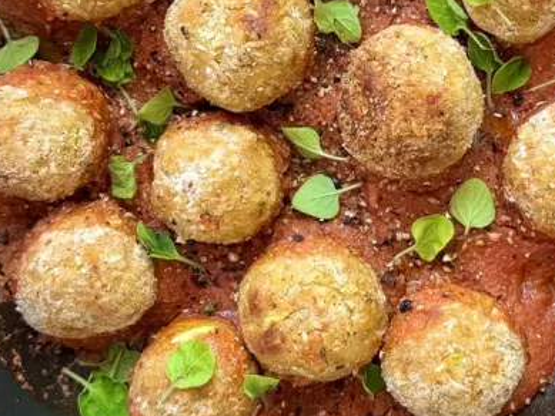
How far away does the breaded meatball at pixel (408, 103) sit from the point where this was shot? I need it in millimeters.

~398 millimeters

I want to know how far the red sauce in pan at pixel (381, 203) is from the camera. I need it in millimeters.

~435 millimeters

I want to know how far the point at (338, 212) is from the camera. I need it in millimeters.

~435 millimeters

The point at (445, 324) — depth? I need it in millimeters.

~410 millimeters

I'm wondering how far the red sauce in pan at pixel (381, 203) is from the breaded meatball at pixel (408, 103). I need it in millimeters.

~49 millimeters

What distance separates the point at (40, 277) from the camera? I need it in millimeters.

~410 millimeters

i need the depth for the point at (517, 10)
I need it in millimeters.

~413 millimeters

